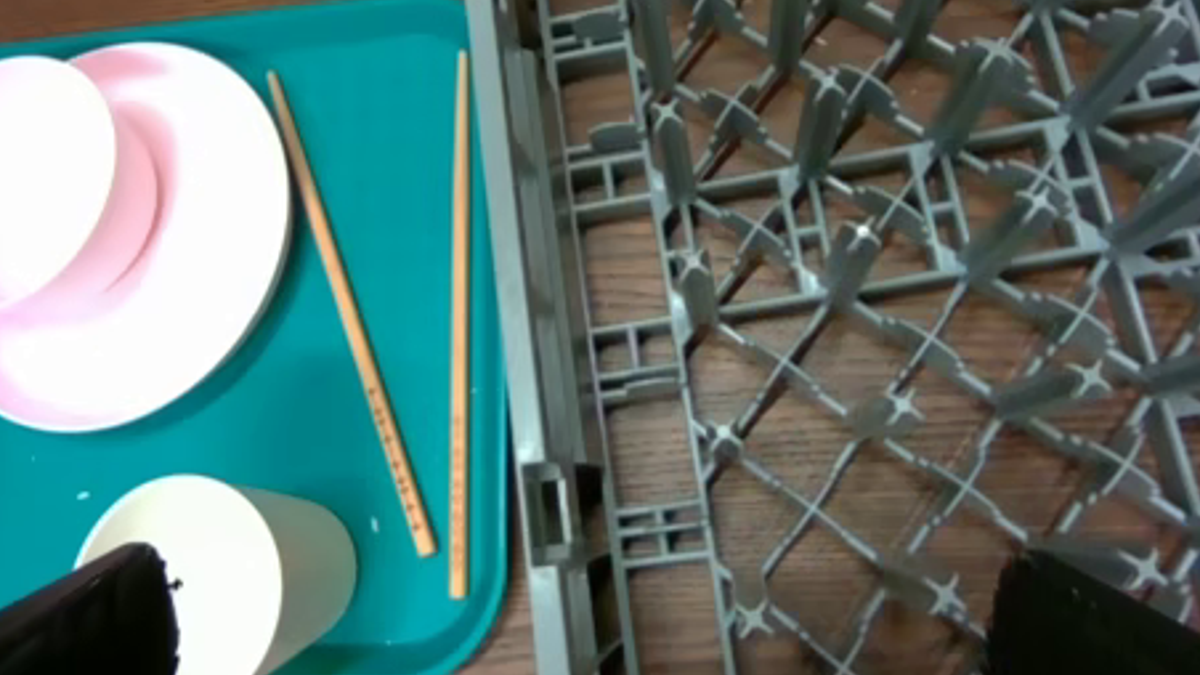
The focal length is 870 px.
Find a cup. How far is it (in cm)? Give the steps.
Position in the image: (253, 546)
Edges: (175, 477), (275, 667)
Size in the image = sqrt((275 - 175)^2 + (667 - 477)^2) = 215 px
Real size: about 7.0 cm
Distance from the camera = focal length * real size / size in the image = 870 * 7.0 / 215 = 28.3 cm
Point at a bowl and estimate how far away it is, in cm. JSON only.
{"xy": [17, 192], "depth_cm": 42.3}
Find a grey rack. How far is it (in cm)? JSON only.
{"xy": [943, 378], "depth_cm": 32.9}
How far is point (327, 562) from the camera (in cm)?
32.1
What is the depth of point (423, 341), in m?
0.373
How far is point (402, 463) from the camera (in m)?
0.355
